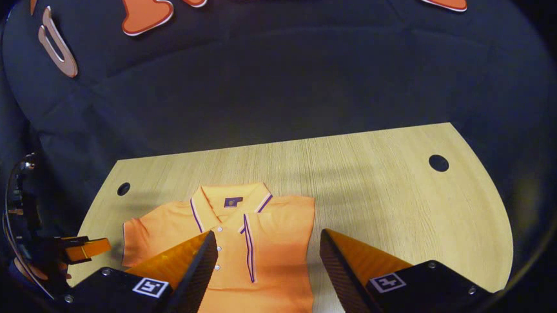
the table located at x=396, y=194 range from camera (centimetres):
33.6
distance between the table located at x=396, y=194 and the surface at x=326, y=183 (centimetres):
14.1
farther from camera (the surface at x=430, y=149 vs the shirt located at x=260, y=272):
surface at x=430, y=149
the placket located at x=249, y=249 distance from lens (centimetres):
30.0
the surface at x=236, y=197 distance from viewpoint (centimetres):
40.6
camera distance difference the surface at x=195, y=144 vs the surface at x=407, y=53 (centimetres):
24.6
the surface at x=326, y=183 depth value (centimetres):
39.4
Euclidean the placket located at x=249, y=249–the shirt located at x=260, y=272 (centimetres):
4.8
